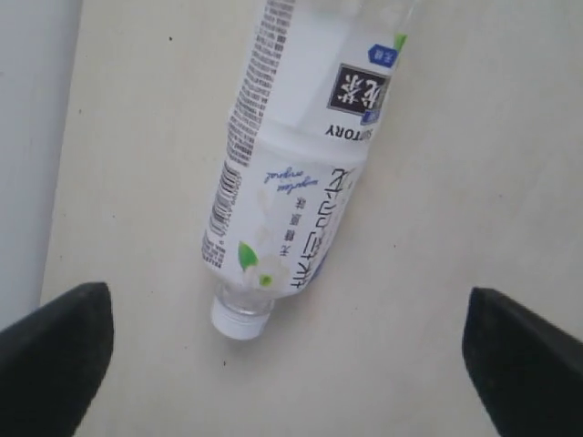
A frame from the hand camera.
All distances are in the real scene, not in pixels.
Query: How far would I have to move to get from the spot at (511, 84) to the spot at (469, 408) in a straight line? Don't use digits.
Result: One hundred fifty-four millimetres
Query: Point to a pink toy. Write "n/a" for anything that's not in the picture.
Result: n/a
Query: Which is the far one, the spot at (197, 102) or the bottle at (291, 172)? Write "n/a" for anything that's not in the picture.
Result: The spot at (197, 102)
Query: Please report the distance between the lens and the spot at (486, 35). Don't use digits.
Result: One hundred eighty-seven millimetres
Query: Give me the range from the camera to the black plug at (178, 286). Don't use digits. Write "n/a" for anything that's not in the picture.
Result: n/a
